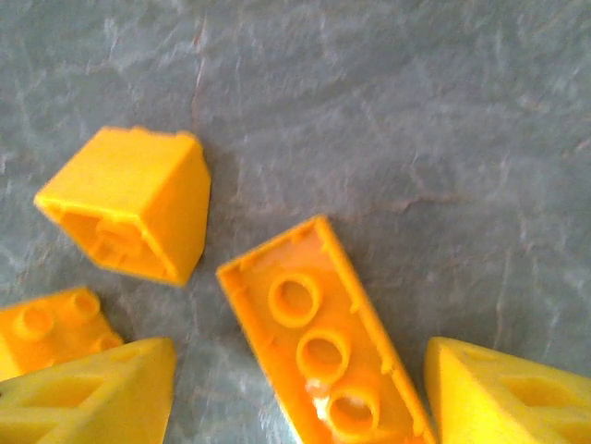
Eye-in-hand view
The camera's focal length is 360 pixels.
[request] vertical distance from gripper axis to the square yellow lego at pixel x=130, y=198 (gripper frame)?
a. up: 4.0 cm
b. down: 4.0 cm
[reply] a
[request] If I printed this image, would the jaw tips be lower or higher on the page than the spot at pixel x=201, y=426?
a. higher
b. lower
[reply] a
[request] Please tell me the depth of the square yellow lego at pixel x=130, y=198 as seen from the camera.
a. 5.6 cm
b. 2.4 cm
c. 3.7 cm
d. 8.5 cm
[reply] d
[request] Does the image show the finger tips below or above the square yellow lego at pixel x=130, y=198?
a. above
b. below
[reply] b
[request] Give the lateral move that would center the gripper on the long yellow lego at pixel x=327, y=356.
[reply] right: 0.7 cm
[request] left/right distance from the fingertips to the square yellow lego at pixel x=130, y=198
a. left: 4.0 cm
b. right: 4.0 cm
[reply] a
